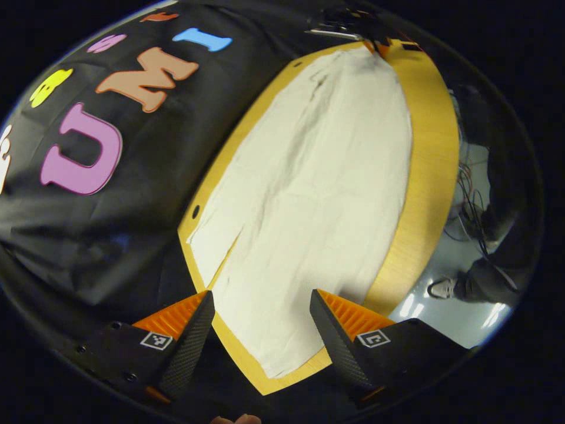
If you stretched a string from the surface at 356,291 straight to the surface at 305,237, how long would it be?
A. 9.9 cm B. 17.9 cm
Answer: A
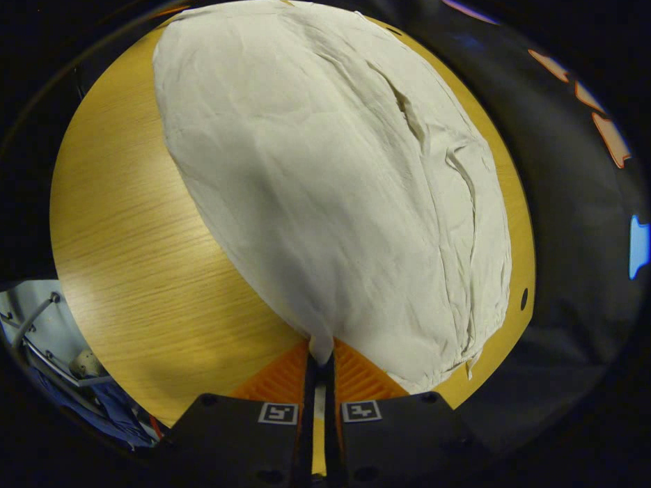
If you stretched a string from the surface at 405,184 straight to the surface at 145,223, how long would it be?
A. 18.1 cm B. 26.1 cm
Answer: A
